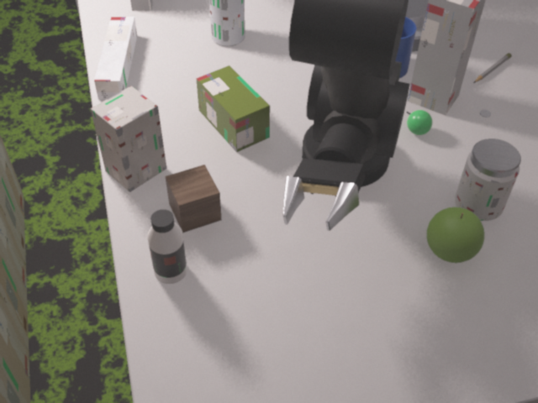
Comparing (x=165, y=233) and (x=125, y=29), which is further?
(x=125, y=29)

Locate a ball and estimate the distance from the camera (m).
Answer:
(419, 122), 1.150 m

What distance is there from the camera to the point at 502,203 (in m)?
1.026

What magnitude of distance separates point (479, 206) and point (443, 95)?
0.250m

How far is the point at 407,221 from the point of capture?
1054 millimetres

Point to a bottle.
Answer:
[166, 248]

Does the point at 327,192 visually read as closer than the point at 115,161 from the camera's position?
Yes

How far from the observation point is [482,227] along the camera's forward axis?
0.969m

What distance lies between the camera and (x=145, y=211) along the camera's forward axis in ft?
3.478

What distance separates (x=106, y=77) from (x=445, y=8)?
1.910ft

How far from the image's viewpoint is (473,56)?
1330 mm

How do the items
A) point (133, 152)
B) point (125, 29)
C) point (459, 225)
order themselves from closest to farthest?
1. point (459, 225)
2. point (133, 152)
3. point (125, 29)

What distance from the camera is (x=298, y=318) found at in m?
0.937

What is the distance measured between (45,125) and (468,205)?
1568mm

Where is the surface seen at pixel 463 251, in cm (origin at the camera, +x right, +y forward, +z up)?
(27.0, 95.5, -6.9)

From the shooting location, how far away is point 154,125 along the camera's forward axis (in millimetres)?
1039

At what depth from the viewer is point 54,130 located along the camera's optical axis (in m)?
2.192

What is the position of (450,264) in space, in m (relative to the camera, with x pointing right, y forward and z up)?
(0.263, 1.000, -0.092)

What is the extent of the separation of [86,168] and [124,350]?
0.648 meters
